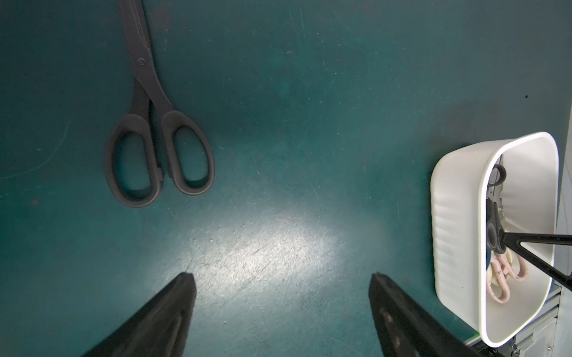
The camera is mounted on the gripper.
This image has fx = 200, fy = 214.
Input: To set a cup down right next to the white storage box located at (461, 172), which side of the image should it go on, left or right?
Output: right
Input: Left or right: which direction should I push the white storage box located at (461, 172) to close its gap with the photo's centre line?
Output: left
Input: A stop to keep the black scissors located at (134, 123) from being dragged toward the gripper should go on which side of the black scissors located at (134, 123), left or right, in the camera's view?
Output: right
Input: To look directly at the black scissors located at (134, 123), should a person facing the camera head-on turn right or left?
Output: right
